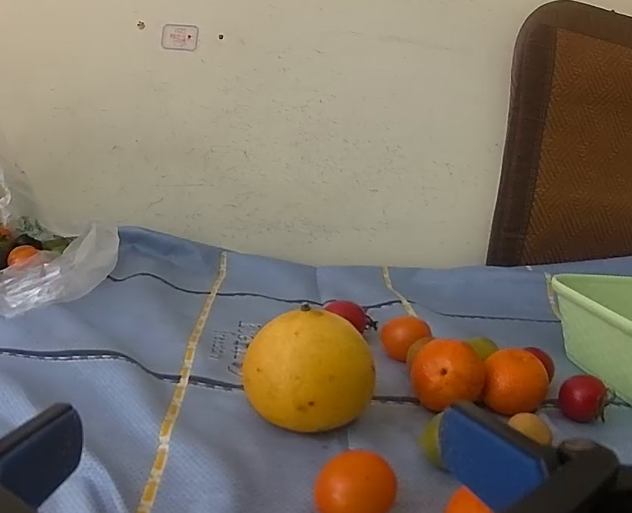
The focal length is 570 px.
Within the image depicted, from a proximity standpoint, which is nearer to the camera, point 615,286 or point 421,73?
point 615,286

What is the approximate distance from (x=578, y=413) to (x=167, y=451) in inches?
8.76

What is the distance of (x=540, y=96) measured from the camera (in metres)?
0.518

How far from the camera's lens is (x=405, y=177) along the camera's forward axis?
56.1 centimetres

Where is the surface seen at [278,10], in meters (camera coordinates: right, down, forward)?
(-0.032, -0.235, 0.509)

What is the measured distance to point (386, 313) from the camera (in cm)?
45.4

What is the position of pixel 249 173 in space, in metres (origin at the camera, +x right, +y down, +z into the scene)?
(-0.064, -0.081, 0.551)

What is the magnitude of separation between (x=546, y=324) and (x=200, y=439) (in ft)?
1.109

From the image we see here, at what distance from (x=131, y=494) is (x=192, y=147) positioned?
396 millimetres

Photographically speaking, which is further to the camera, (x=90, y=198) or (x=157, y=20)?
(x=90, y=198)

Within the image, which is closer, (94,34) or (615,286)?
(615,286)

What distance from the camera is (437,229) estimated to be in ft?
1.893

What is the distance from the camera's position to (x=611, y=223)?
56.2 cm

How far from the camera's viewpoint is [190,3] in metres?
0.501

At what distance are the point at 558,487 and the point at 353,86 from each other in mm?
496

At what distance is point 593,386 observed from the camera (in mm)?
294

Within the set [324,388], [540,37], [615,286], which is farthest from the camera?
[540,37]

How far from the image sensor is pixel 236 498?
0.207m

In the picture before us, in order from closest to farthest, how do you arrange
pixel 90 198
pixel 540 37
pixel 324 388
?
pixel 324 388 < pixel 540 37 < pixel 90 198

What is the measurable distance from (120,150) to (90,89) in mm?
71

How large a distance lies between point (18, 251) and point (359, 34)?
0.372 meters

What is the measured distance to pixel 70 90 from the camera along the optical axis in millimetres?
515

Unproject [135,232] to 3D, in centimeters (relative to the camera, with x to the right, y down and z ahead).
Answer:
(-17.5, -2.4, 53.8)
